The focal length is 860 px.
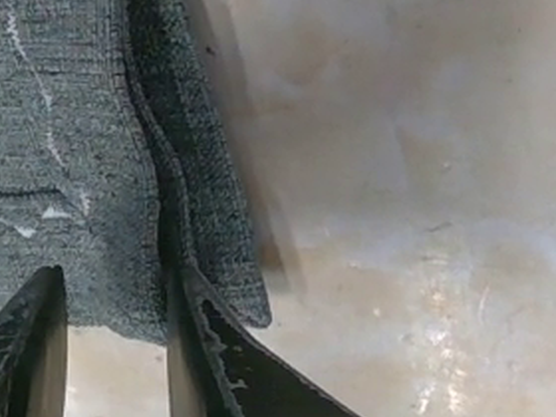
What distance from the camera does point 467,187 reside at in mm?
145

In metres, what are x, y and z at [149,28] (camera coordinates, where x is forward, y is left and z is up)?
(0.140, 0.021, 0.030)

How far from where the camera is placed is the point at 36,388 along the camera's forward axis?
111 mm

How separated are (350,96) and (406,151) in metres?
0.01

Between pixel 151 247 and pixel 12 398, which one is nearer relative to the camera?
pixel 12 398

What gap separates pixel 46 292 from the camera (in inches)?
4.93

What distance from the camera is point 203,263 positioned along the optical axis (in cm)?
16.5

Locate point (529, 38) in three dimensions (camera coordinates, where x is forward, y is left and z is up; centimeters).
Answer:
(12.7, -3.5, 2.4)

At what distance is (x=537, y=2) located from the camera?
0.12 metres

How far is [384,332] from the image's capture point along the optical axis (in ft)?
0.56

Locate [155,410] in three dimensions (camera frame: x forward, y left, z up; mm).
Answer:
(208, 30, -48)

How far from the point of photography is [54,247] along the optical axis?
16.8cm

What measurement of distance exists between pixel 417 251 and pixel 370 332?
0.92 inches

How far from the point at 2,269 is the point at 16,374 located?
0.09 m

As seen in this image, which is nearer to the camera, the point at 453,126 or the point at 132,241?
the point at 453,126

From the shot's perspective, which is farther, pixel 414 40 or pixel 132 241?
pixel 132 241

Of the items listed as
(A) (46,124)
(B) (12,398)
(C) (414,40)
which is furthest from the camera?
(A) (46,124)

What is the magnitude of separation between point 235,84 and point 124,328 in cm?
6.2

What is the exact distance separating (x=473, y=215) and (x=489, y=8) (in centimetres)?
3.7

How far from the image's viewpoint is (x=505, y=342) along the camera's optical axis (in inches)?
6.41

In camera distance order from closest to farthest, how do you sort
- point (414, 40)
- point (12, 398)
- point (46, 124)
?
1. point (12, 398)
2. point (414, 40)
3. point (46, 124)

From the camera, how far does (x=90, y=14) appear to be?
0.14 m
